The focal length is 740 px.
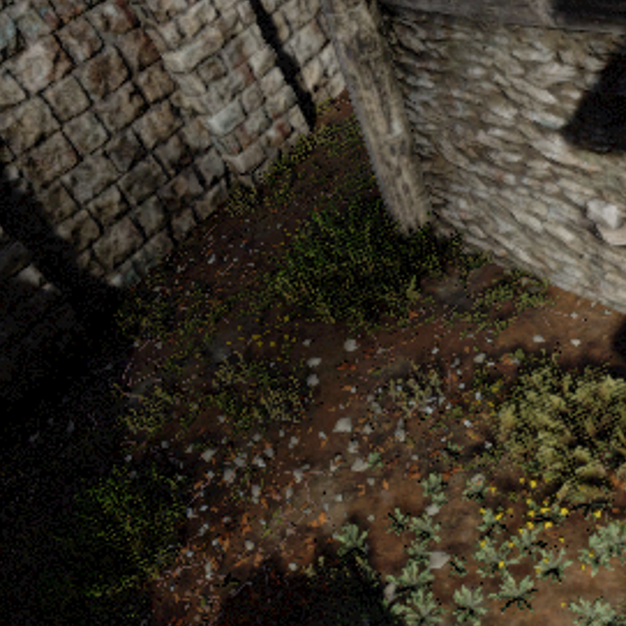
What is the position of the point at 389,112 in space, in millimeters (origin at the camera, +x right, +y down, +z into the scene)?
(668, -1777, 6371)

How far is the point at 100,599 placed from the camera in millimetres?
6191

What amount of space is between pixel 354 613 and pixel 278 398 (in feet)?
7.31

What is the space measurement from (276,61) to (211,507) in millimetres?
6161

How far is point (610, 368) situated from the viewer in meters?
5.59

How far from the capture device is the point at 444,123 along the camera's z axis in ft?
20.0

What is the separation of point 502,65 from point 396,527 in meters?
3.31

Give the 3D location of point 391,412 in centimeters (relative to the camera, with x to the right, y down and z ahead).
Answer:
(64, 79, 623)

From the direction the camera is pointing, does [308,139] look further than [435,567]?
Yes

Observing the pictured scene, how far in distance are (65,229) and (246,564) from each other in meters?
4.92

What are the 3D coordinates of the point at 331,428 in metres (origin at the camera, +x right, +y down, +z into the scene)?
(0.15, 0.95, 6.39)

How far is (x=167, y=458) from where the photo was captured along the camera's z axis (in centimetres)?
705

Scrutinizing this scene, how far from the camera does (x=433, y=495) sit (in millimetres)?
5426

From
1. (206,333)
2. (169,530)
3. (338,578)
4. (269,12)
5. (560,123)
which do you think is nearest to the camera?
(560,123)

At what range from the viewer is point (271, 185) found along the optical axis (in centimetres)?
999

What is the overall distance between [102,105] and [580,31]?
6.23m

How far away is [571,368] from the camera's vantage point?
5.70m

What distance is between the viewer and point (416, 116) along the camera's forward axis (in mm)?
6378

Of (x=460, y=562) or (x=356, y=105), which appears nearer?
(x=460, y=562)

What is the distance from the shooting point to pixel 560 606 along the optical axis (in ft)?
15.1

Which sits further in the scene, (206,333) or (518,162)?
(206,333)

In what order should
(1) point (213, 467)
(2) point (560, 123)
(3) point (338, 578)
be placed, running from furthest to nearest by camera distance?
(1) point (213, 467)
(3) point (338, 578)
(2) point (560, 123)

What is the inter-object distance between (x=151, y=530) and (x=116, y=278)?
398 cm
